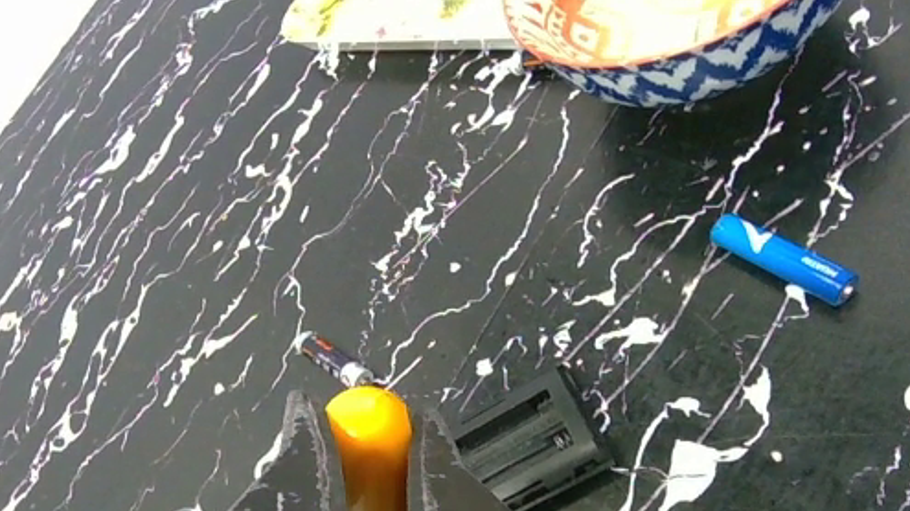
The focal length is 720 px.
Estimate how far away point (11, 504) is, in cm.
38.4
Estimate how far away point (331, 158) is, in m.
0.36
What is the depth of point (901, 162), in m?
0.21
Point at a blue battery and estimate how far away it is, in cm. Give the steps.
Pixel: (800, 267)
Edges: (715, 224), (853, 293)
Apparent size = sqrt((853 - 715)^2 + (293 - 224)^2) = 154 px
Actual size ≈ 4.4 cm
Depth = focal length * actual size / apparent size = 720 * 4.4 / 154 = 20.6 cm
